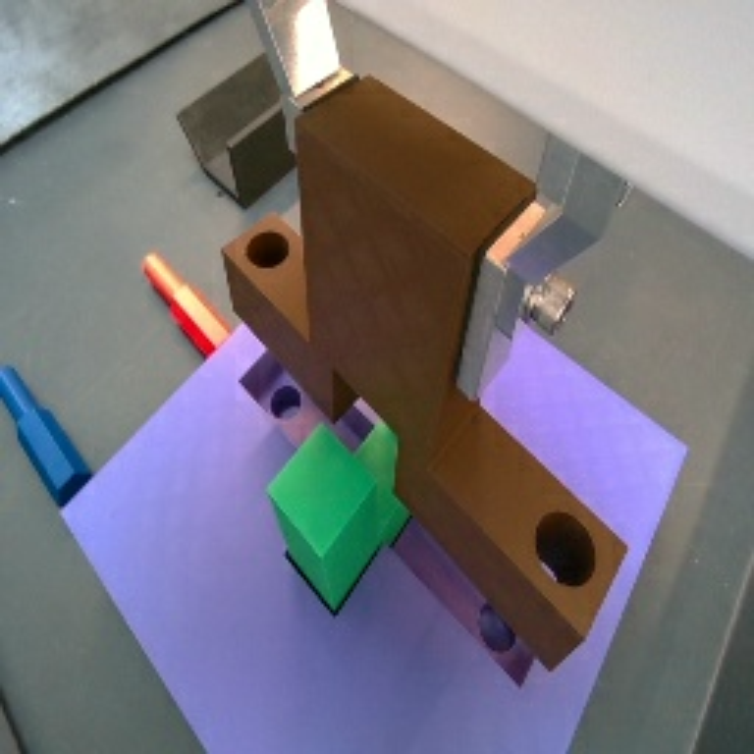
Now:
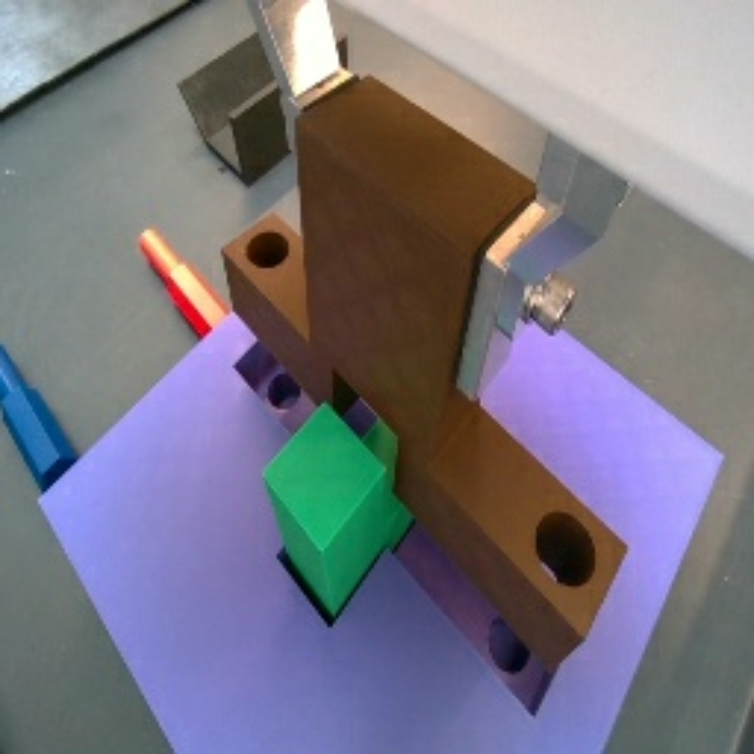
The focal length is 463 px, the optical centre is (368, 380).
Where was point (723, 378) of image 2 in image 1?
[692, 376]
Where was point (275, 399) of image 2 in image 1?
[277, 410]
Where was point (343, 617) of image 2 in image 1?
[346, 607]
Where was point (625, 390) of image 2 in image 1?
[600, 391]
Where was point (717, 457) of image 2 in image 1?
[682, 450]
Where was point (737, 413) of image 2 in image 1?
[705, 409]
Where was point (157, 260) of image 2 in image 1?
[160, 283]
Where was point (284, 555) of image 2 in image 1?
[289, 555]
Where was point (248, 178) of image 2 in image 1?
[245, 201]
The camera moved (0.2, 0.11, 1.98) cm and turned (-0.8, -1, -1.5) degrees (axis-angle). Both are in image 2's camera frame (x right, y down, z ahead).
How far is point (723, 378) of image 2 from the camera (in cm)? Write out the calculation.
Same point in image 1: (692, 376)
Lens distortion: small
Without the rotation = (692, 376) rotated by (0.8, 1, 1.5) degrees = (704, 378)
Shift in x = 704 - 723 = -19 px
Pixels from centre = 704 - 368 = 336 px
Depth = (focal length · move right - pixels from centre · move ahead) / shift = (463 · 0.2 - 336 · 1.98) / (-19) = (92.6 - 665.28) / (-19) = -572.68 / (-19) = 30.1 cm
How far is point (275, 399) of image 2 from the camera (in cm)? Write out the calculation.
Same point in image 1: (277, 410)
Lens distortion: small, but non-square pixels can throw off triangulation
Depth ≈ 26.9 cm
